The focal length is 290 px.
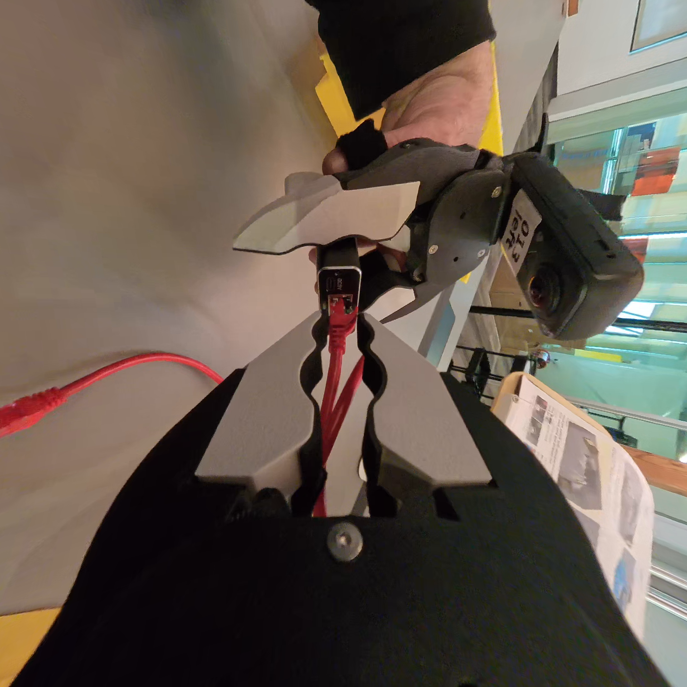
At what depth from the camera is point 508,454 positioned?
6.9 centimetres

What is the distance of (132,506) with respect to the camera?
5.8cm

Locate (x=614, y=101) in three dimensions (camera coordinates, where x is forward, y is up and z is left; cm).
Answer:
(356.1, 299.5, -335.3)

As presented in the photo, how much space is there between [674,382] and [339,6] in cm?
571.5

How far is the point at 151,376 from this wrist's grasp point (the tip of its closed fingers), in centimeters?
16.6

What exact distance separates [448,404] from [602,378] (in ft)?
18.287

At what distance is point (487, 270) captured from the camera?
3.212m

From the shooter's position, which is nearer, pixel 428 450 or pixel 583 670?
pixel 583 670

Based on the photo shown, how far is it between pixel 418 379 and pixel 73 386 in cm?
21.5

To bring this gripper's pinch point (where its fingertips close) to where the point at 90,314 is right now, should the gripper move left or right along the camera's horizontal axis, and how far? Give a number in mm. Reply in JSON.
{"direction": "left", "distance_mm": 164}

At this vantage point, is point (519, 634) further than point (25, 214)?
No

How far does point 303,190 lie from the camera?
130 millimetres

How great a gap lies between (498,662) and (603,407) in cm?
444.2

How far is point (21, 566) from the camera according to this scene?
0.181 metres

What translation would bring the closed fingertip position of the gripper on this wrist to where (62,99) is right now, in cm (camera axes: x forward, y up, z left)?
(0.9, 12.2, 15.8)

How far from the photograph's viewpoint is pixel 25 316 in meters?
0.165

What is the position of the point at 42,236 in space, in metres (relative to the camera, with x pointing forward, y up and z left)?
(0.165, 0.061, 0.172)

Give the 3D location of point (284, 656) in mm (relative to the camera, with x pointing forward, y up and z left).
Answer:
(38, -41, 8)

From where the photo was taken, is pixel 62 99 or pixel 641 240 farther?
pixel 641 240

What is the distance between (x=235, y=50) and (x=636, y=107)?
5.626m

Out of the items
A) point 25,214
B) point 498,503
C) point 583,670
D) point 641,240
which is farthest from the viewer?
point 641,240

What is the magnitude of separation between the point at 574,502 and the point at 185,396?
1.806ft

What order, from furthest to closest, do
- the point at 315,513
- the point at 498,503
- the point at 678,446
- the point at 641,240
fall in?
the point at 641,240, the point at 678,446, the point at 315,513, the point at 498,503

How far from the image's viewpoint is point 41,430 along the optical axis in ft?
0.583

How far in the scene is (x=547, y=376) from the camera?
4.824m

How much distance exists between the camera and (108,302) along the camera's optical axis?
0.192 metres

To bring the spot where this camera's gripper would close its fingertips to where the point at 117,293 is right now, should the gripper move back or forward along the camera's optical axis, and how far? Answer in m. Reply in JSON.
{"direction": "forward", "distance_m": 0.043}
